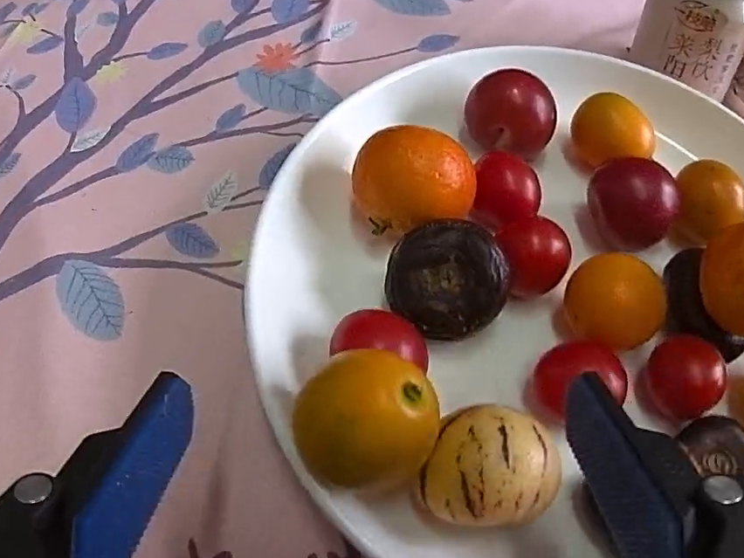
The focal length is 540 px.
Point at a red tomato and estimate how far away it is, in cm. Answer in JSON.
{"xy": [363, 327], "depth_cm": 15.9}
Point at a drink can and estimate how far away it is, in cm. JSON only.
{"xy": [702, 0], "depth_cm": 21.5}
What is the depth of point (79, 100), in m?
0.280
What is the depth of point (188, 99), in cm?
27.8
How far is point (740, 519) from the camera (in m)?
0.058
